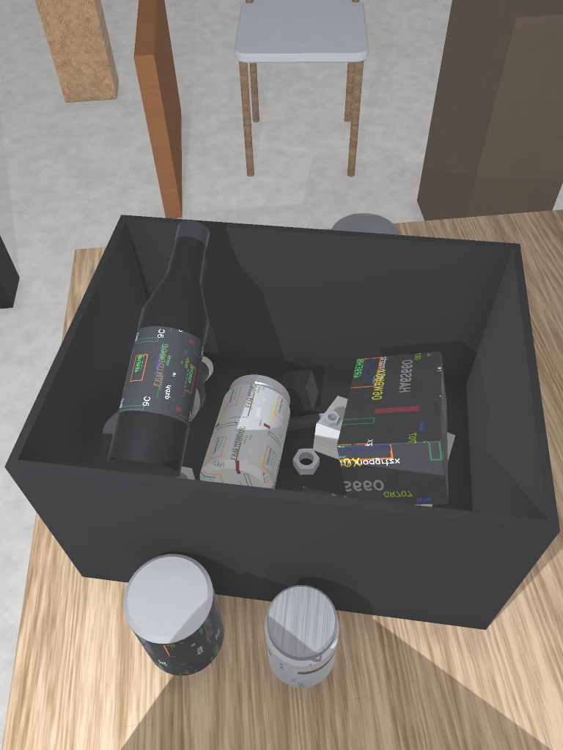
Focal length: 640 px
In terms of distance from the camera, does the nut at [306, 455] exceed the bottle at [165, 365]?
yes

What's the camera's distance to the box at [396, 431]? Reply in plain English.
The distance between the camera and the box at [396, 431] comes out to 543 mm.

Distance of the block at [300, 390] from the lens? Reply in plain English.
The block at [300, 390] has a depth from the camera of 731 mm.

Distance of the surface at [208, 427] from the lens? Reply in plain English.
From where the picture was taken, the surface at [208, 427] is about 755 mm away.

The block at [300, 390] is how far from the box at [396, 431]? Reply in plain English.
The estimated distance from the block at [300, 390] to the box at [396, 431] is 205 mm.

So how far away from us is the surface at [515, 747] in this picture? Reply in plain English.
Seen from the camera, the surface at [515, 747] lies at a depth of 549 mm.

